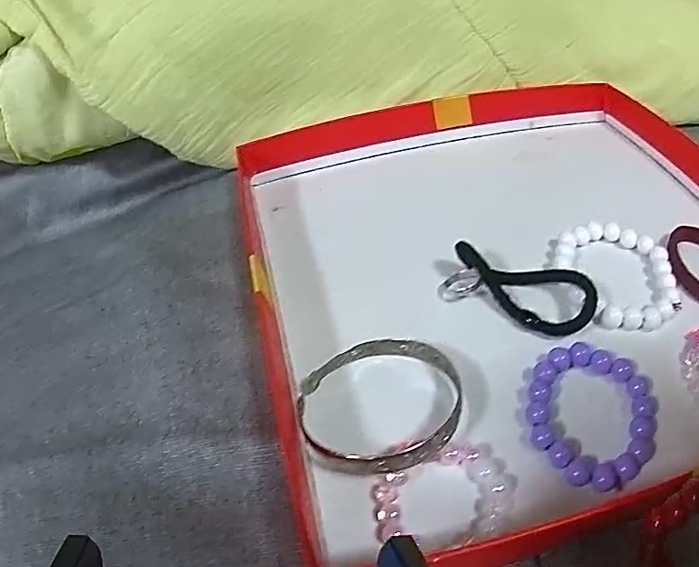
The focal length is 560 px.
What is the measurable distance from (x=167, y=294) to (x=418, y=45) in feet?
0.74

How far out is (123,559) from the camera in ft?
0.56

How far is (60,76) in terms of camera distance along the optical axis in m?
0.32

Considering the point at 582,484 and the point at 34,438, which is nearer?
the point at 582,484

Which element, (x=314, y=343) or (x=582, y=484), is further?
(x=314, y=343)

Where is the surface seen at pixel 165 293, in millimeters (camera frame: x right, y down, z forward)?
(-95, 4, 282)

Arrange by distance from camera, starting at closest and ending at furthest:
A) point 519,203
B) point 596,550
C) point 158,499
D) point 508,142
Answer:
point 596,550 < point 158,499 < point 519,203 < point 508,142

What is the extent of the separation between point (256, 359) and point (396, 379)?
0.204ft

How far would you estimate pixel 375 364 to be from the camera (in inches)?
8.98

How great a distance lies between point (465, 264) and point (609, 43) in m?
0.25

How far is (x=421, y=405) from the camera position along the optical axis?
8.26 inches

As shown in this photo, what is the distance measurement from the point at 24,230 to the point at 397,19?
1.034 feet

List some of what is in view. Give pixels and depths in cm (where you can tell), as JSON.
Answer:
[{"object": "green blanket", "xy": [328, 32], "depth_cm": 33.2}, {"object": "silver bangle", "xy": [381, 411]}, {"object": "black hair tie", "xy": [527, 299]}]

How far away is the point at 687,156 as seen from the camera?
294mm

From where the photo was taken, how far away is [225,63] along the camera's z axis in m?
0.32

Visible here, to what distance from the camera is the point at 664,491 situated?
0.487ft

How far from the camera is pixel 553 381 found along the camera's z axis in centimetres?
20.6

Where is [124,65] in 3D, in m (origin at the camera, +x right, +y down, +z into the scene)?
(-0.127, -0.138, 0.304)
